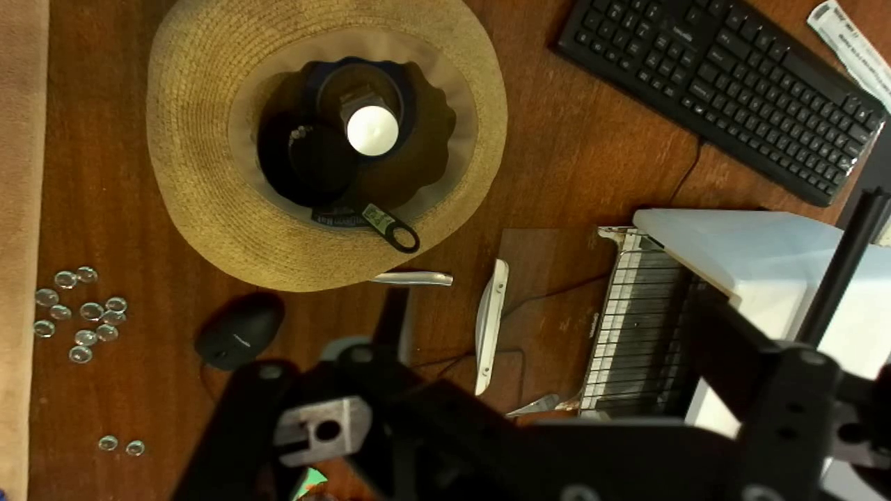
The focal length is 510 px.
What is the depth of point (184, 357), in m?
0.584
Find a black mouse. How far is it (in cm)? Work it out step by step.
Location: (239, 331)
Opposite edges: (221, 309), (262, 350)
Apparent size = √((262 − 221)² + (350 − 309)²) = 58 px
True size ≈ 6.7 cm
Depth = focal length × true size / apparent size = 510 × 6.7 / 58 = 58.9 cm
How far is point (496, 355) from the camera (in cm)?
68.2
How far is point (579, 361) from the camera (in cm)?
72.1
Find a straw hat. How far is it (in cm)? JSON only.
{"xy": [230, 46], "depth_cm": 38.1}
